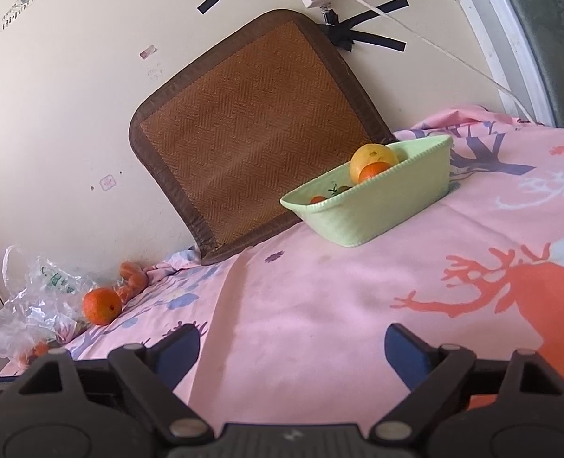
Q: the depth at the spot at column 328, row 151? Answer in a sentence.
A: The depth of the spot at column 328, row 151 is 22.2 inches.
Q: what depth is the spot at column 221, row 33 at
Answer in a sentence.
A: Measured from the camera, the spot at column 221, row 33 is 21.1 inches away.
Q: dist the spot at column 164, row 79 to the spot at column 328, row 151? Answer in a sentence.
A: The Euclidean distance from the spot at column 164, row 79 to the spot at column 328, row 151 measures 12.7 inches.
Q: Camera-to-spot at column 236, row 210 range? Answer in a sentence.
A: The depth of the spot at column 236, row 210 is 24.0 inches.
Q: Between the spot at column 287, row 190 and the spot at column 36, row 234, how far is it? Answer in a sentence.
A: The straight-line distance between the spot at column 36, row 234 and the spot at column 287, row 190 is 23.4 inches.
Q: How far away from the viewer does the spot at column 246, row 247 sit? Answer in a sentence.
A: Seen from the camera, the spot at column 246, row 247 lies at a depth of 21.1 inches.
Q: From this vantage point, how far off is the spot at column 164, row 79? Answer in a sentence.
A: From where the picture was taken, the spot at column 164, row 79 is about 22.1 inches away.
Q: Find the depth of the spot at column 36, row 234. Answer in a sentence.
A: Relative to the camera, the spot at column 36, row 234 sits at a depth of 26.2 inches.
